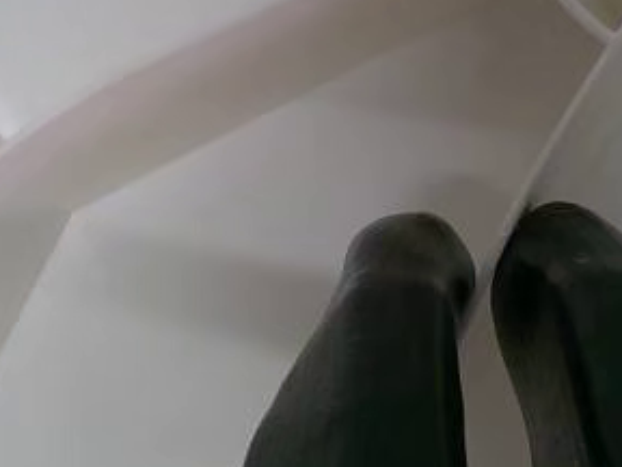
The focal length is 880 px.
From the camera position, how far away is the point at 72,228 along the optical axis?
0.147 metres

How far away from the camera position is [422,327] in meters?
0.070

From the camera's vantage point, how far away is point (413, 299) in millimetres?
73

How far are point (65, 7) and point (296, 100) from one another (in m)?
0.043

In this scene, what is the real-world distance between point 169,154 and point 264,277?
2.4cm

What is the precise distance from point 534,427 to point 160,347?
76mm

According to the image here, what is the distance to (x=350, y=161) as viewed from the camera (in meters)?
0.126

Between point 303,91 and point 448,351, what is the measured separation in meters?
0.064

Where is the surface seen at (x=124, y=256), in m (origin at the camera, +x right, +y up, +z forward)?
(-0.029, -0.003, 0.143)

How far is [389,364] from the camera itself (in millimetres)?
67

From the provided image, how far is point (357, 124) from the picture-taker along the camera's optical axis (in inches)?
4.90

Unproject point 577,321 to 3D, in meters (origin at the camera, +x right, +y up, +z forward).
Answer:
(0.022, -0.007, 0.071)

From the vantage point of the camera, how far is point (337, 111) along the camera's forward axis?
12.5cm

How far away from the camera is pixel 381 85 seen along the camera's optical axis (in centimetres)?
12.1

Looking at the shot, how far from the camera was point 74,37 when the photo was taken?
0.463 ft

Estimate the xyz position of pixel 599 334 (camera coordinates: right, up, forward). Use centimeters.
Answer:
(2.3, -0.8, 6.8)
